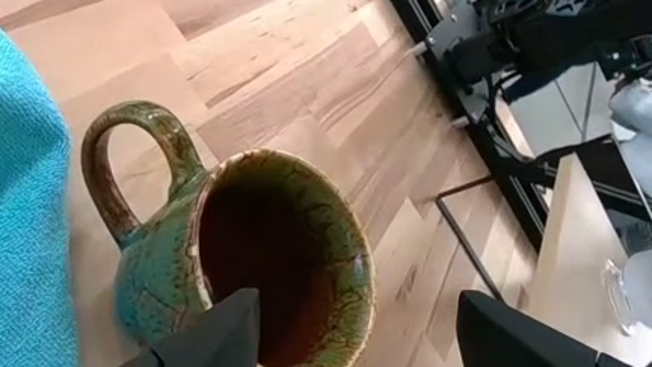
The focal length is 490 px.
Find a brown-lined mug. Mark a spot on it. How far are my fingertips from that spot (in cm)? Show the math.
Where the fingertips would meet: at (368, 315), depth ≈ 11.0 cm
Brown-lined mug: at (254, 227), depth ≈ 25.8 cm
Forward = object depth - fingertip depth = 25.8 - 11.0 = 14.8 cm
Right of the fingertips ≈ -4.7 cm
Down from the fingertips ≈ -2.0 cm
Straight-line distance = sqrt(forward^2 + right^2 + down^2) = sqrt(14.8^2 + (-4.7)^2 + (-2.0)^2) = 15.7 cm
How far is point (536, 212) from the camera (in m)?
0.698
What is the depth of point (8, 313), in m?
0.206
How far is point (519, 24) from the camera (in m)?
0.558
